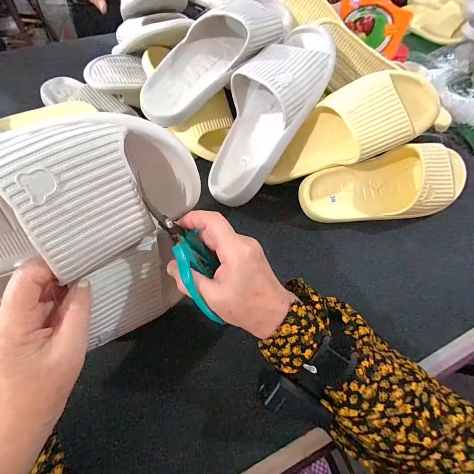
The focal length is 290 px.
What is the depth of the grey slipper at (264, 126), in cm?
41.5
